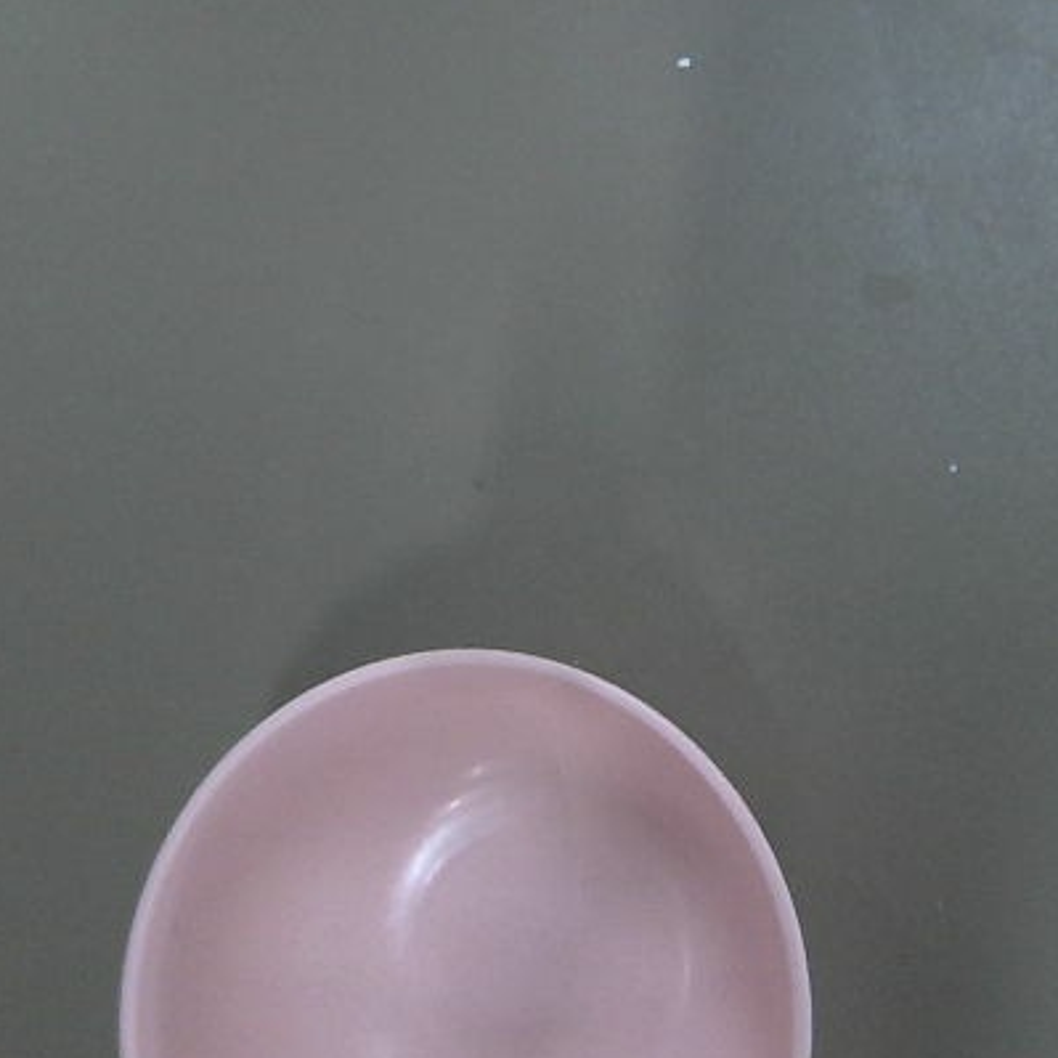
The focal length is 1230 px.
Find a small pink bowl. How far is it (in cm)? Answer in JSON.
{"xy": [468, 886], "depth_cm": 28.6}
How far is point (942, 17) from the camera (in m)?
0.314
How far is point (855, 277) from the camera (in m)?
0.306
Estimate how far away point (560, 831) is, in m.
0.287
